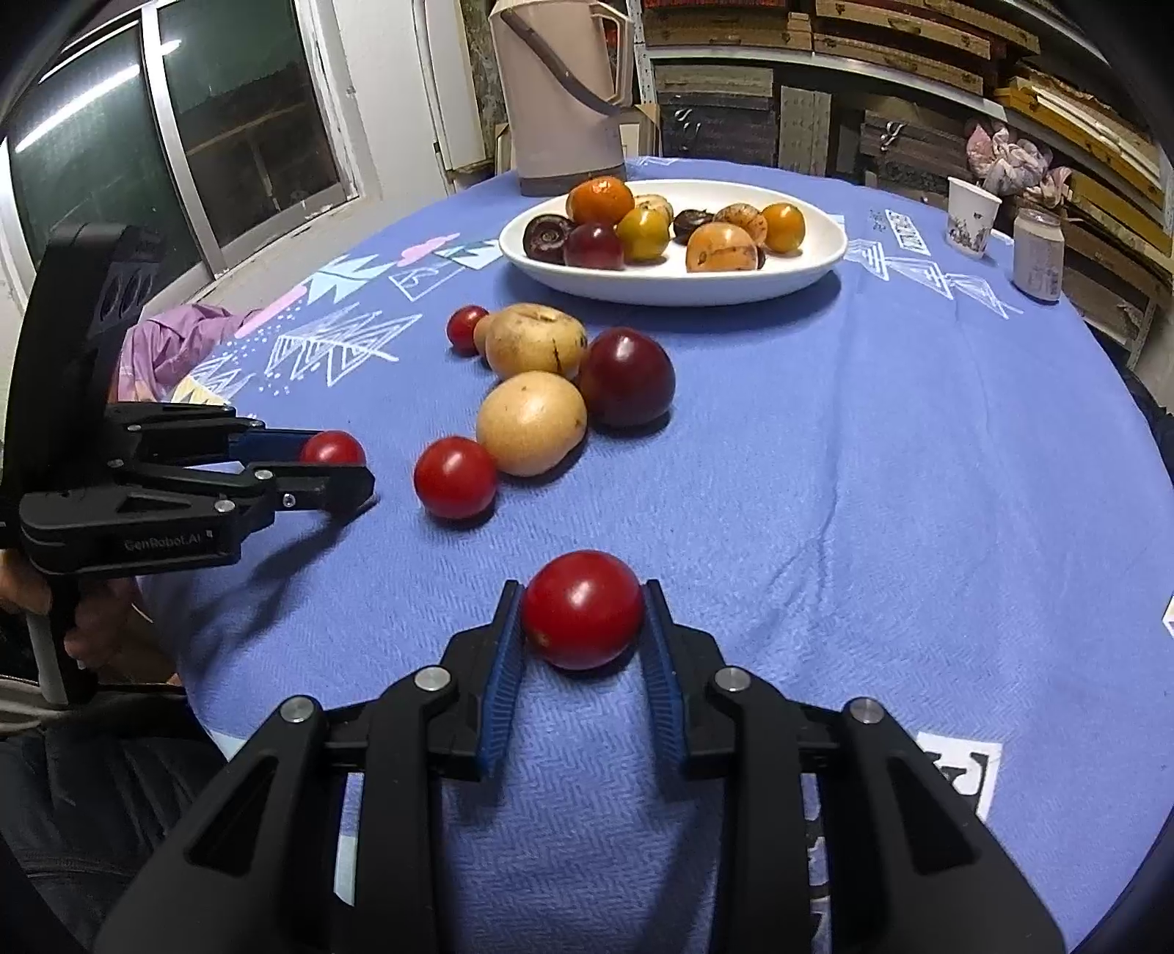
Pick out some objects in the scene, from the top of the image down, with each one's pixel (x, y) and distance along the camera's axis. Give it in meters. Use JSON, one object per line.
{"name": "yellow potato", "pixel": [746, 216], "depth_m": 0.253}
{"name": "yellow cherry tomato", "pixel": [786, 224], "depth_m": 0.259}
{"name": "yellow cherry tomato", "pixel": [643, 233], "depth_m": 0.267}
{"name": "yellow potato", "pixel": [714, 246], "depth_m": 0.213}
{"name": "white oval plate", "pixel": [667, 282], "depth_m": 0.211}
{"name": "yellow potato", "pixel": [520, 337], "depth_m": 0.186}
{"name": "yellow potato", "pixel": [531, 421], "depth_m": 0.161}

